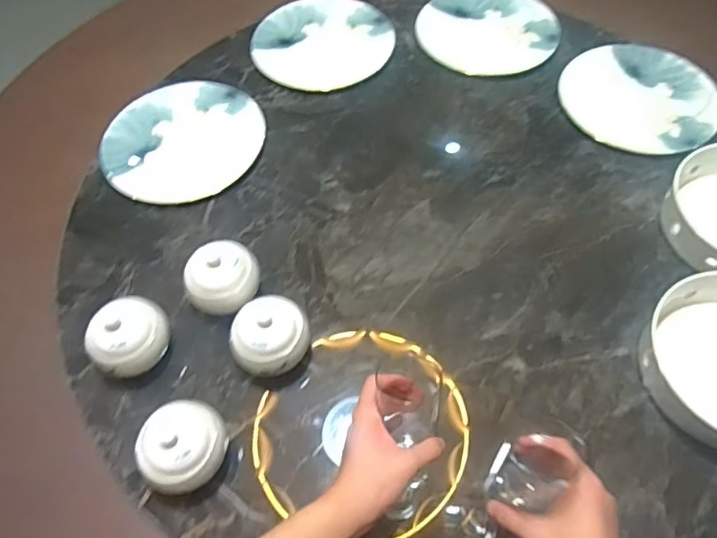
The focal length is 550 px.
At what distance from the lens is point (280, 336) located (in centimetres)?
70.4

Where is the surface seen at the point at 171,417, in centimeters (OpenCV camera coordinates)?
(-22.2, 17.6, 65.5)

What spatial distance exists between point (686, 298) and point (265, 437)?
1.952 feet

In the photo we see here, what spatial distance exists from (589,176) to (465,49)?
0.383 meters

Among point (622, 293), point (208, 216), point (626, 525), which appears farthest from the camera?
point (208, 216)

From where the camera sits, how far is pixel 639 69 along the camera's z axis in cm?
105.0

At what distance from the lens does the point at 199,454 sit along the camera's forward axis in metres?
0.633

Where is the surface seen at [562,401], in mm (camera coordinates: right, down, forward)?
(273, 176, 737)

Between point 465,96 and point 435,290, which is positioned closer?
point 435,290

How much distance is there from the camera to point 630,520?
0.663 metres

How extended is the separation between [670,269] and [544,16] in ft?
1.965

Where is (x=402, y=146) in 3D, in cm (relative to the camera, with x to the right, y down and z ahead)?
(7.6, -21.4, 96.4)

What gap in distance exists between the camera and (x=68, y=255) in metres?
0.861

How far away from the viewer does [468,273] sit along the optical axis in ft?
2.778

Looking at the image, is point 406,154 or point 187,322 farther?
point 406,154

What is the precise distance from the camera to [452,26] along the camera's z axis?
1141 millimetres

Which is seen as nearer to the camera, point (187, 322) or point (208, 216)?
point (187, 322)

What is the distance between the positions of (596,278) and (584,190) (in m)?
0.167

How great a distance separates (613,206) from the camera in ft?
2.944

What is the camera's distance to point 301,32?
1.136m

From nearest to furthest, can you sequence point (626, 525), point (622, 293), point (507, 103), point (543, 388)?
point (626, 525) → point (543, 388) → point (622, 293) → point (507, 103)

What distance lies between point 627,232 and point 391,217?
369mm

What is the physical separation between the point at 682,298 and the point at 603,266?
0.123 meters
